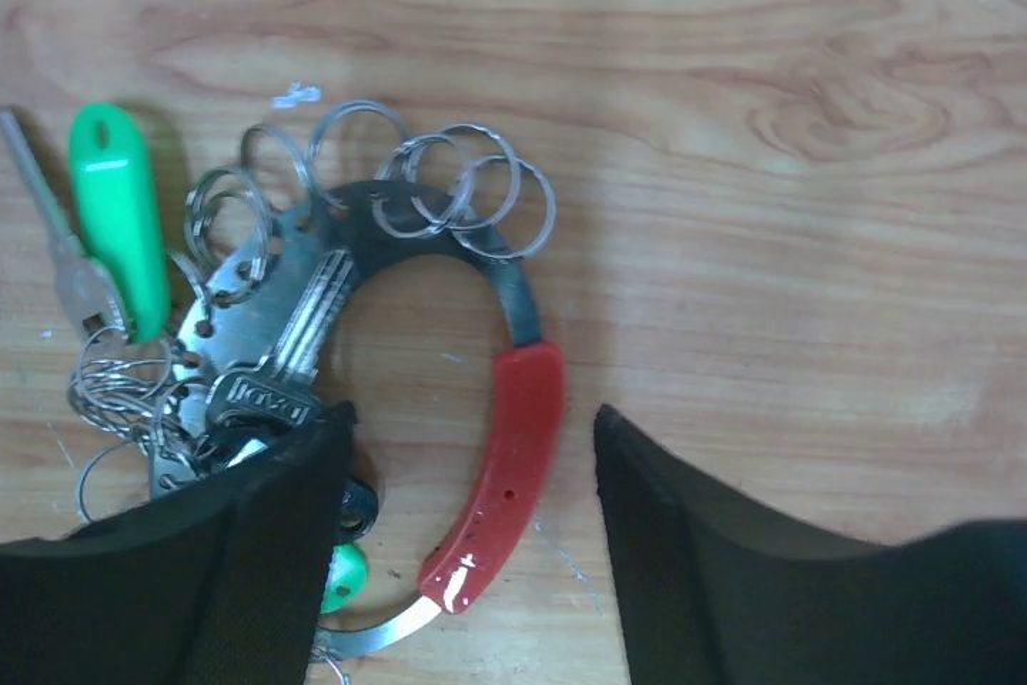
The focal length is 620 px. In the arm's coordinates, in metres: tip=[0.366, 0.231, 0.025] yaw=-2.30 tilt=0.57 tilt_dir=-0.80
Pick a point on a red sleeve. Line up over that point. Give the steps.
Red sleeve: pixel (514, 428)
Going straight down, the gripper lands at: (472, 411)
Gap right in the picture ≈ 0.011 m
Gap up in the picture ≈ -0.003 m
Picture right, in the arm's axes = (cos(yaw), sin(yaw)) = (cos(-2.30), sin(-2.30)) = (-0.666, -0.746)
Picture up, in the arm's axes = (-sin(yaw), cos(yaw)) = (0.746, -0.666)
Move = gap right × picture right + gap up × picture up = 0.011 × (-0.666, -0.746) + (-0.003) × (0.746, -0.666) = (-0.010, -0.006) m
New position = tip + move = (0.366, 0.231) + (-0.010, -0.006) = (0.356, 0.225) m
Distance to move = √((-0.010)² + (-0.006)²) = 0.012 m
Lined up to begin with (within 0.02 m)? 0.012 < 0.02, so yes
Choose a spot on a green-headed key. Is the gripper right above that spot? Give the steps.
Green-headed key: pixel (120, 214)
Going straight down, the gripper lands at: (472, 411)
Gap right in the picture ≈ -0.070 m
Gap up in the picture ≈ 0.050 m
Picture right, in the arm's axes = (cos(yaw), sin(yaw)) = (cos(-2.30), sin(-2.30)) = (-0.666, -0.746)
Picture up, in the arm's axes = (-sin(yaw), cos(yaw)) = (0.746, -0.666)
Move = gap right × picture right + gap up × picture up = -0.070 × (-0.666, -0.746) + 0.050 × (0.746, -0.666) = (0.084, 0.019) m
New position = tip + move = (0.366, 0.231) + (0.084, 0.019) = (0.450, 0.250) m
Distance to move = √(0.084² + 0.019²) = 0.086 m
Lined up (within 0.02 m)? 0.086 ≥ 0.02, so no
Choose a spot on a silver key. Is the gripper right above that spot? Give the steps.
Silver key: pixel (290, 343)
Going straight down, the gripper lands at: (472, 411)
Gap right in the picture ≈ -0.039 m
Gap up in the picture ≈ 0.023 m
Picture right, in the arm's axes = (cos(yaw), sin(yaw)) = (cos(-2.30), sin(-2.30)) = (-0.666, -0.746)
Picture up, in the arm's axes = (-sin(yaw), cos(yaw)) = (0.746, -0.666)
Move = gap right × picture right + gap up × picture up = -0.039 × (-0.666, -0.746) + 0.023 × (0.746, -0.666) = (0.043, 0.014) m
New position = tip + move = (0.366, 0.231) + (0.043, 0.014) = (0.409, 0.245) m
Distance to move = √(0.043² + 0.014²) = 0.045 m
Lined up (within 0.02 m)? 0.045 ≥ 0.02, so no
